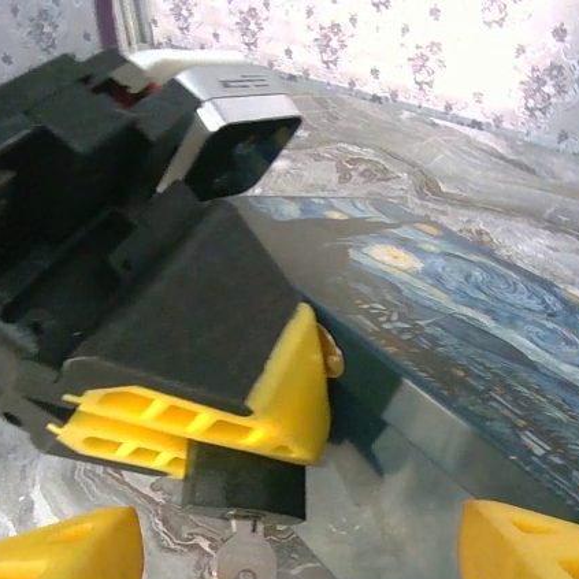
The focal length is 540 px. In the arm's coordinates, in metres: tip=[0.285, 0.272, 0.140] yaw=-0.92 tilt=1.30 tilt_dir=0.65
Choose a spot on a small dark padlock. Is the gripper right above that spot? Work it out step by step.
Small dark padlock: at (245, 479)
Going straight down, the gripper lands: below the picture
Offset right in the picture ≈ -0.014 m
Offset up in the picture ≈ 0.027 m
Picture right, in the arm's axes = (cos(yaw), sin(yaw)) = (cos(-0.92), sin(-0.92)) = (0.606, -0.796)
Picture up, in the arm's axes = (-sin(yaw), cos(yaw)) = (0.796, 0.606)
Move = offset right × picture right + offset up × picture up = -0.014 × (0.606, -0.796) + 0.027 × (0.796, 0.606) = (0.013, 0.028) m
Target = tip + move = (0.285, 0.272) + (0.013, 0.028) = (0.298, 0.300) m
Length of the move = √(0.013² + 0.028²) = 0.031 m
Lined up (within 0.02 m)? 0.031 ≥ 0.02, so no
